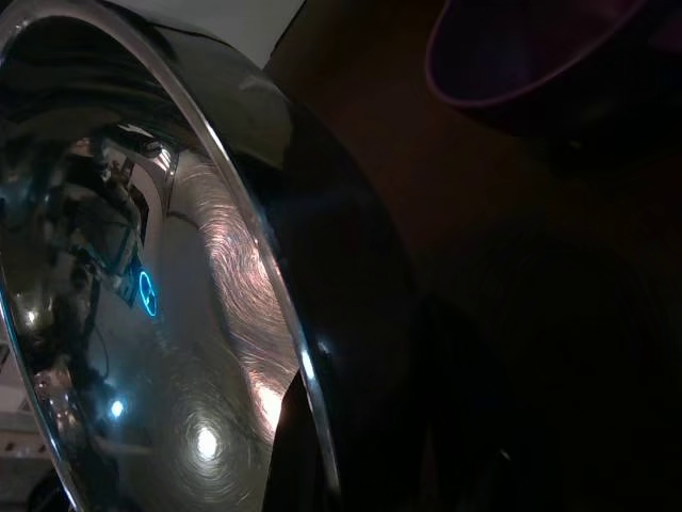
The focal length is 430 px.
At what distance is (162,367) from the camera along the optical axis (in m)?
0.179

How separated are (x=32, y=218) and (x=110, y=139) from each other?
56 millimetres

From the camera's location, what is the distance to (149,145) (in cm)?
14.4

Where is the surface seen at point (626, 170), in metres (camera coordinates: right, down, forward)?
(0.107, -0.031, 0.162)

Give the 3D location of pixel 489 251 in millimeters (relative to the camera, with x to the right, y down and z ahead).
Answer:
(67, 0, 198)

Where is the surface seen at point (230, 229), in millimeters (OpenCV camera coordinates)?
(-36, -7, 139)

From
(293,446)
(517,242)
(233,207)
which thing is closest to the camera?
(293,446)

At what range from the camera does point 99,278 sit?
18.2 centimetres

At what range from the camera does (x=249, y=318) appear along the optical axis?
0.471 feet

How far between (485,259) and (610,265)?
52 millimetres

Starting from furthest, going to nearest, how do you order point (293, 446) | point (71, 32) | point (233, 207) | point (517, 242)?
1. point (517, 242)
2. point (233, 207)
3. point (71, 32)
4. point (293, 446)

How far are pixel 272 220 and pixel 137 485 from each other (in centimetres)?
16.1

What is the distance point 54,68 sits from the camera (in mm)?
108

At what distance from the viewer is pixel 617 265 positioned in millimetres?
154

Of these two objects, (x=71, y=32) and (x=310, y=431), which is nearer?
(x=310, y=431)

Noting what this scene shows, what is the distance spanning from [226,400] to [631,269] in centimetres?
15.1

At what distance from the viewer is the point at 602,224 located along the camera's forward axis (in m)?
0.163

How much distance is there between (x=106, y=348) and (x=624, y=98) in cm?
22.2

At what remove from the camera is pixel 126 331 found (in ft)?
0.602

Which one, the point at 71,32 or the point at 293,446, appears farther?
the point at 71,32

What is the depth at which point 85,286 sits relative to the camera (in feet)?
0.606

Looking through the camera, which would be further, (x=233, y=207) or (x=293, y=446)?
(x=233, y=207)

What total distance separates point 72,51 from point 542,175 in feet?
0.576
